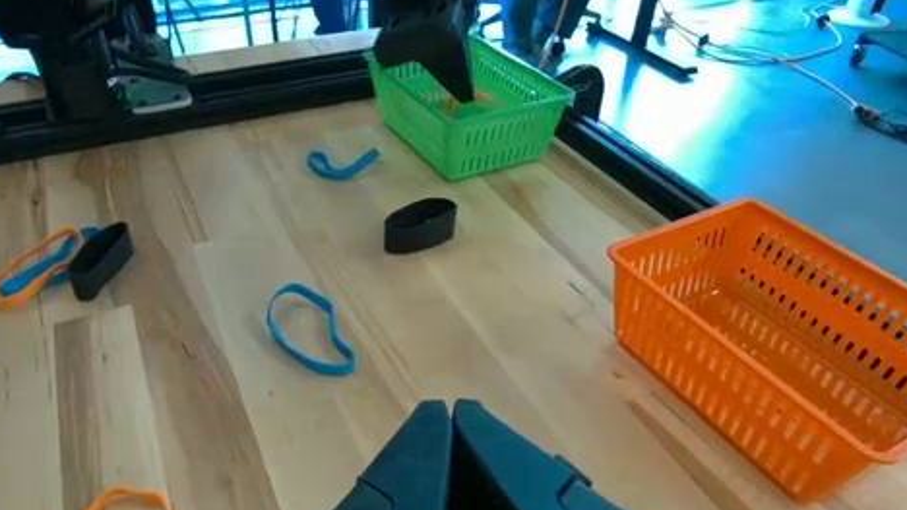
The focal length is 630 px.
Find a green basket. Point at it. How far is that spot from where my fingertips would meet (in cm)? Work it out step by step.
Where the fingertips would meet: at (456, 426), depth ≈ 10.9 cm
Green basket: at (475, 136), depth ≈ 45.7 cm
Ahead = object depth − fingertip depth = 45.7 − 10.9 = 34.8 cm
Right of the fingertips ≈ 4.8 cm
Down from the fingertips ≈ -15.1 cm
Total distance = √(ahead² + right² + down²) = √(34.8² + 4.8² + (-15.1)²) = 38.2 cm
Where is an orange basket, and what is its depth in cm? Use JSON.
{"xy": [830, 367], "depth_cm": 33.5}
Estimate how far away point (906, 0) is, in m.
3.19
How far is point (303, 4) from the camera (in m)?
3.04
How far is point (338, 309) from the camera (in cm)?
37.5
